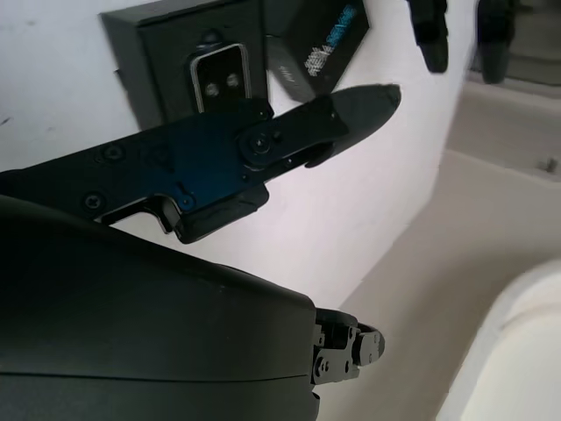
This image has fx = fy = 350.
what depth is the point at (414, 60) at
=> Approx. 0.470 meters.
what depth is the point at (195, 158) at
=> Approx. 0.081 meters.
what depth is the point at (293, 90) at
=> Approx. 0.304 meters.
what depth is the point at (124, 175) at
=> Approx. 0.072 meters.
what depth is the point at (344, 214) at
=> Approx. 0.513 meters.
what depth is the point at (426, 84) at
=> Approx. 0.535 meters.
